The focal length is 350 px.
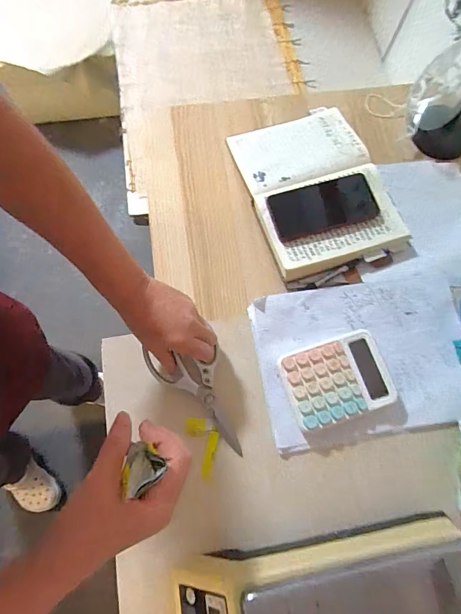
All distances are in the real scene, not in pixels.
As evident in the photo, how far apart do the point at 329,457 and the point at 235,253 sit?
330mm

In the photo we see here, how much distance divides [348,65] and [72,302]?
3.930 ft

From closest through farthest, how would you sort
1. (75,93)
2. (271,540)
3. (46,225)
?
1. (46,225)
2. (271,540)
3. (75,93)

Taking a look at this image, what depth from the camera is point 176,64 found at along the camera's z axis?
41.29 inches

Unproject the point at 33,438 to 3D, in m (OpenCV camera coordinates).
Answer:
(-0.610, 0.407, 1.083)

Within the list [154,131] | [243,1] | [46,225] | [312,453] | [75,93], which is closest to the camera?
[46,225]

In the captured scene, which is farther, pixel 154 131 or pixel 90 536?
pixel 154 131

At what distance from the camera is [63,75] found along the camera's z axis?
4.313ft

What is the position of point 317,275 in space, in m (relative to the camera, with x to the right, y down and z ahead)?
(0.132, -0.048, 0.534)

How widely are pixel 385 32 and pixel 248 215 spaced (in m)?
1.03

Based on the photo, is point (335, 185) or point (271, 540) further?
point (335, 185)

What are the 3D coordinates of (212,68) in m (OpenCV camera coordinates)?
(-0.055, -0.729, 1.072)

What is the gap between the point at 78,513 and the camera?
26.9 cm

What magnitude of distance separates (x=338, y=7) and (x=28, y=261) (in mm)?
1304

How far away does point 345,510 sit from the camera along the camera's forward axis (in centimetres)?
43.1

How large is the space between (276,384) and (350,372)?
3.94 inches

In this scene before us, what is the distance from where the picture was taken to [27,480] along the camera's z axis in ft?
3.43

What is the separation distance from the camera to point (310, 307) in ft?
1.68

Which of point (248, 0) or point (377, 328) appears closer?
point (377, 328)

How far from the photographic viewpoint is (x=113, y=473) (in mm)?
281

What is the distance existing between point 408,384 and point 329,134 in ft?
1.39

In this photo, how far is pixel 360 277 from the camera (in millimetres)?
533

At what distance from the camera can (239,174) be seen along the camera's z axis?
22.26 inches
